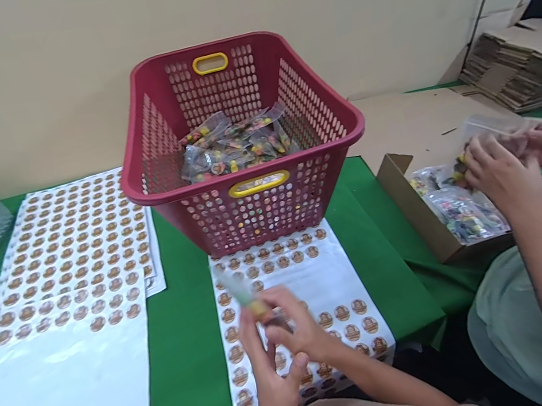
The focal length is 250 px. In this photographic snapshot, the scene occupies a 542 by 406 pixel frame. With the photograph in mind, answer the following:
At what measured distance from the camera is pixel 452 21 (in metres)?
0.944

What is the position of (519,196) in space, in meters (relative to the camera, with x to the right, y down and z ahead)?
(0.370, -0.010, 0.373)

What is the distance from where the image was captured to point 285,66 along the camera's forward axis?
719mm

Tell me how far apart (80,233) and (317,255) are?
26.51 inches

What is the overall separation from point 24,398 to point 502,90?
1730 millimetres

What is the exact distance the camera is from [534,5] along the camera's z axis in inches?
38.67

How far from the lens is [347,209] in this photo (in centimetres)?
68.9

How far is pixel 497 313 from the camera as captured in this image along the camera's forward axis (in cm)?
44.4

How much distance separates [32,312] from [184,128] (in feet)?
2.050

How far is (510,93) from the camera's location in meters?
0.986

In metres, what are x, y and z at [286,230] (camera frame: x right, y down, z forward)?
(0.040, 0.069, 0.632)

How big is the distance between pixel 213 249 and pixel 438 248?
1.768ft

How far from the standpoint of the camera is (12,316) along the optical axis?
570 millimetres

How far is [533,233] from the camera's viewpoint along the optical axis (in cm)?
35.1

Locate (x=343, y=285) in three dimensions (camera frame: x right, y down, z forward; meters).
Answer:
(0.165, 0.187, 0.568)

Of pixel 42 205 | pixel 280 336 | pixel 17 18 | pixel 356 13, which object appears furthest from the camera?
pixel 356 13

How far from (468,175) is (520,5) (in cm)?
112.3

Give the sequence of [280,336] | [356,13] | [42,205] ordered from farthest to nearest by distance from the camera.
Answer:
[356,13] → [42,205] → [280,336]

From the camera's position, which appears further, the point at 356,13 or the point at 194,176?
the point at 356,13

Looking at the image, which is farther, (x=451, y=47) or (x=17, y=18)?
(x=451, y=47)

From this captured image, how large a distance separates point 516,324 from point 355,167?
526mm

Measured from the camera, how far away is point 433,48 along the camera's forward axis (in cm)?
104.5

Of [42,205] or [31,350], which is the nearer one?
[31,350]
